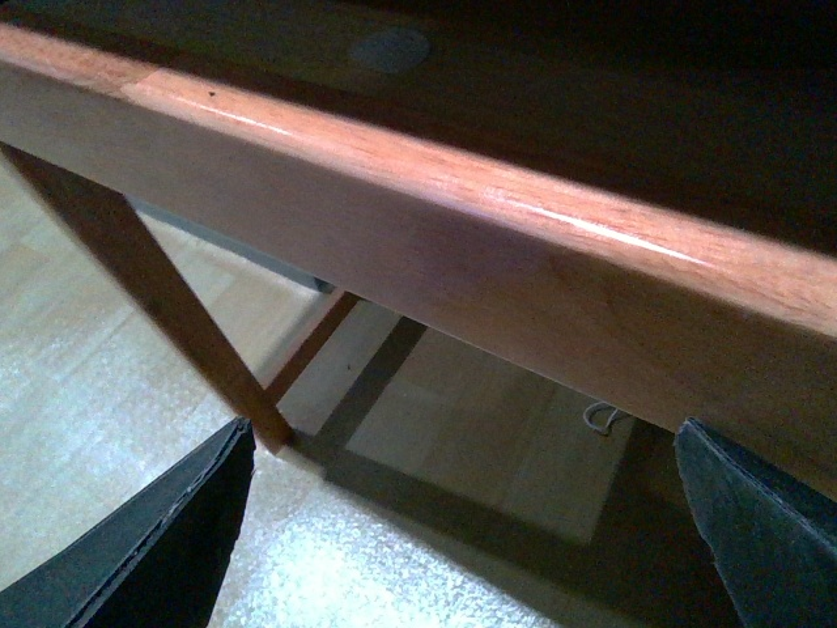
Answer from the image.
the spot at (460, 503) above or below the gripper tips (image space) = below
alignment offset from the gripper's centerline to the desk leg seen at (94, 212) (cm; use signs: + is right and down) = -27.7, 6.7
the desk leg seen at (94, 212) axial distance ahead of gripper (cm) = 33.7
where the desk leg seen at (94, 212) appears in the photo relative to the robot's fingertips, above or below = above
